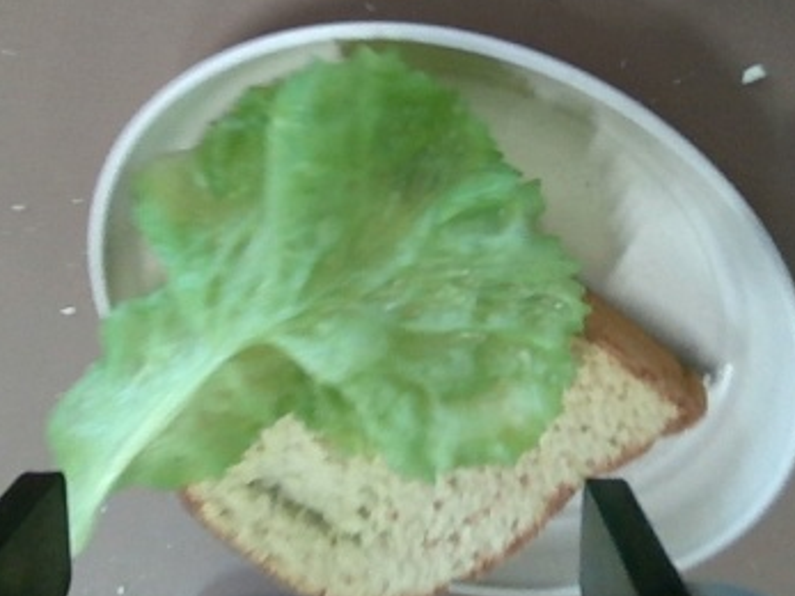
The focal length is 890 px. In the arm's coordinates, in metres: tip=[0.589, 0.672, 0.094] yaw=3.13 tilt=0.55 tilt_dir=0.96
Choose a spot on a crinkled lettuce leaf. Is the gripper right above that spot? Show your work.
Crinkled lettuce leaf: at (370, 285)
Where the gripper would land: (383, 394)
Gap right in the picture ≈ -0.004 m
Gap up in the picture ≈ 0.024 m
Picture right, in the arm's axes = (cos(yaw), sin(yaw)) = (cos(3.13), sin(3.13)) = (-1.000, 0.012)
Picture up, in the arm's axes = (-sin(yaw), cos(yaw)) = (-0.012, -1.000)
Move = gap right × picture right + gap up × picture up = -0.004 × (-1.000, 0.012) + 0.024 × (-0.012, -1.000) = (0.004, -0.024) m
Goal = tip + move = (0.589, 0.672) + (0.004, -0.024) = (0.593, 0.648) m
Distance to move = √(0.004² + (-0.024)²) = 0.024 m
Lined up (within 0.02 m)? 0.024 ≥ 0.02, so no
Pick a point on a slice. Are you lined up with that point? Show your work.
Slice: at (370, 539)
Where the gripper would land: (383, 394)
Gap right in the picture ≈ -0.015 m
Gap up in the picture ≈ -0.095 m
Picture right, in the arm's axes = (cos(yaw), sin(yaw)) = (cos(3.13), sin(3.13)) = (-1.000, 0.012)
Picture up, in the arm's axes = (-sin(yaw), cos(yaw)) = (-0.012, -1.000)
Move = gap right × picture right + gap up × picture up = -0.015 × (-1.000, 0.012) + (-0.095) × (-0.012, -1.000) = (0.016, 0.095) m
Goal = tip + move = (0.589, 0.672) + (0.016, 0.095) = (0.605, 0.767) m
Distance to move = √(0.016² + 0.095²) = 0.096 m
Lined up (within 0.02 m)? 0.096 ≥ 0.02, so no
